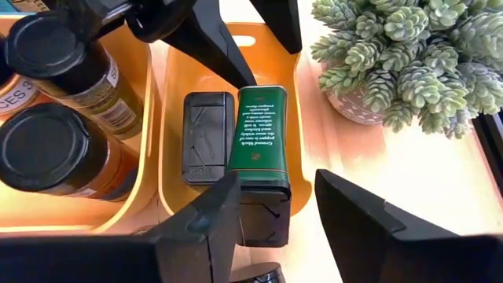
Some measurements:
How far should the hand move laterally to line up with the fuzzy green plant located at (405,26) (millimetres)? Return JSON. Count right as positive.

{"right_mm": 72}

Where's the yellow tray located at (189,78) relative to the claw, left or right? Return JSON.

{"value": "left"}

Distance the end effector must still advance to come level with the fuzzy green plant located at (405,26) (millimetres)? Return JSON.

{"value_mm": 53}

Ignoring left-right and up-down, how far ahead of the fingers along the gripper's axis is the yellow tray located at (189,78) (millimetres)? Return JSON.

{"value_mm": 144}

